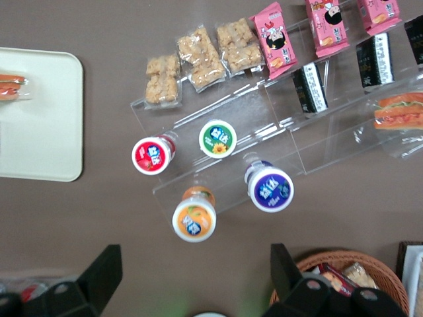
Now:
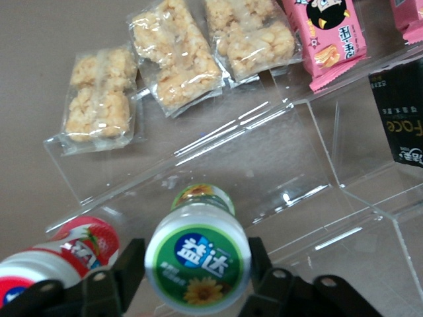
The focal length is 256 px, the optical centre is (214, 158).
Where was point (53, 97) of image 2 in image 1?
[132, 80]
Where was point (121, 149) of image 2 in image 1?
[170, 109]
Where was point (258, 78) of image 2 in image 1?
[243, 72]
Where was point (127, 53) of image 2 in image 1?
[175, 58]
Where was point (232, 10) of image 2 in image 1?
[231, 37]
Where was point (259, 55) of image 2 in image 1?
[243, 61]
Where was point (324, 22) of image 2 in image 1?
[274, 46]
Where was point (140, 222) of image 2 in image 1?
[178, 151]
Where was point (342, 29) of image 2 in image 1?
[283, 49]
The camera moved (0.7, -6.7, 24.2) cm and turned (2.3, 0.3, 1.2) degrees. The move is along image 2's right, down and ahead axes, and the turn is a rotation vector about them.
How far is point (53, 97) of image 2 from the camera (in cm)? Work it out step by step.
In image 1: (132, 80)
Lens distortion: small
Without the rotation = (132, 80) rotated by (-2.3, -0.3, -1.2) degrees = (130, 93)
Shift in x = 130 - 53 = 77 px
Pixels from centre = 130 - 214 = -84 px
Depth = (focal length * move right - pixels from centre * move ahead) / shift = (256 * 0.7 - (-84) * 24.2) / 77 = (179.2 - (-2032.8)) / 77 = 2212 / 77 = 28.7 cm
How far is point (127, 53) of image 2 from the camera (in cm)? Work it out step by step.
In image 1: (175, 58)
Lens distortion: small
Without the rotation = (175, 58) rotated by (-2.3, -0.3, -1.2) degrees = (172, 70)
Shift in x = 172 - 127 = 45 px
Pixels from centre = 172 - 214 = -42 px
Depth = (focal length * move right - pixels from centre * move ahead) / shift = (256 * 0.7 - (-42) * 24.2) / 45 = (179.2 - (-1016.4)) / 45 = 1195.6 / 45 = 26.6 cm
